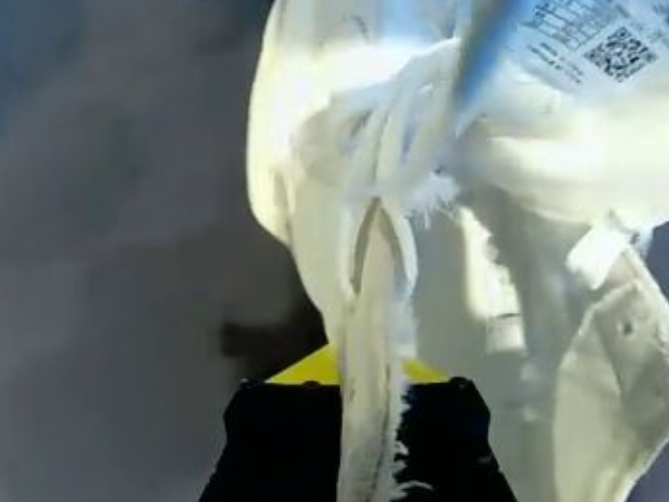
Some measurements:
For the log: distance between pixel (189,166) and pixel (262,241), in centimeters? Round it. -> 6
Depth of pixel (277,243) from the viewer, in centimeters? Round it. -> 19
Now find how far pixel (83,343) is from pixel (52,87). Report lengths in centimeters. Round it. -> 17
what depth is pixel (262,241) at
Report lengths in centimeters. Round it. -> 19
